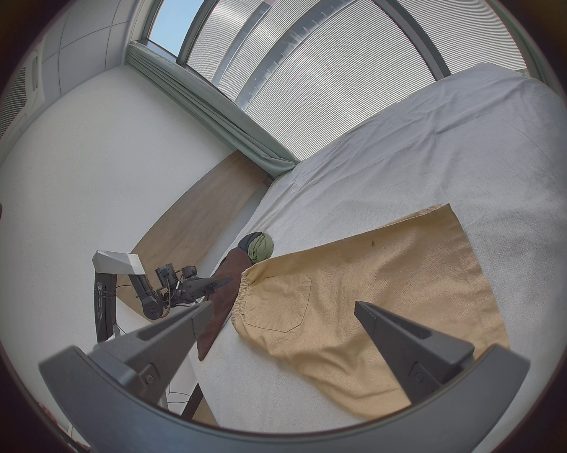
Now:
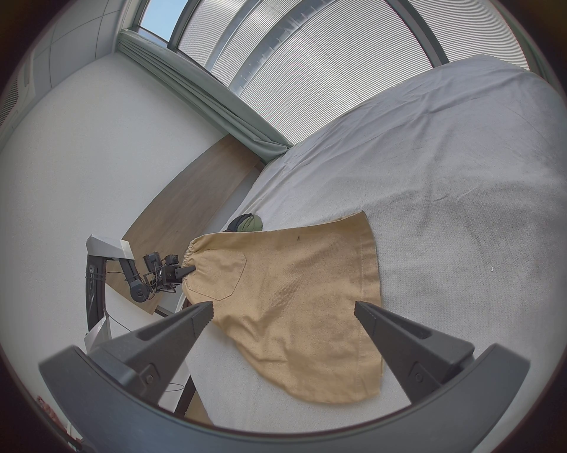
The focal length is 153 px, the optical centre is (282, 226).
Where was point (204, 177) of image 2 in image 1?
[213, 192]
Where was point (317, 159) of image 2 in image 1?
[326, 179]
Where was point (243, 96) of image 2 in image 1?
[249, 111]
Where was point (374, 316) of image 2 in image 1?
on the gripper
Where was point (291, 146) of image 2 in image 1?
[298, 162]
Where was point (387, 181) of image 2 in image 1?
[396, 208]
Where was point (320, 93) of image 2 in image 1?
[326, 110]
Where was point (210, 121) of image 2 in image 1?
[218, 137]
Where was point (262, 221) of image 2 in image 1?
[273, 241]
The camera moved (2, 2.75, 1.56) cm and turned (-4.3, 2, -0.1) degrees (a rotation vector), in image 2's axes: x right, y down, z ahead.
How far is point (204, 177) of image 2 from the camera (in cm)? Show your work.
Same point in image 1: (213, 192)
Lens distortion: too large to triangulate
Estimated depth ≈ 103.3 cm
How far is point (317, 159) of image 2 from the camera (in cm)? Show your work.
Same point in image 1: (326, 179)
Lens distortion: small
Corrected for the turn = (326, 179) rotated by (4.3, -2, 0.1) degrees = (321, 167)
Shift in y = 167 − 159 = 8 px, too small to triangulate
Estimated depth ≈ 56.5 cm
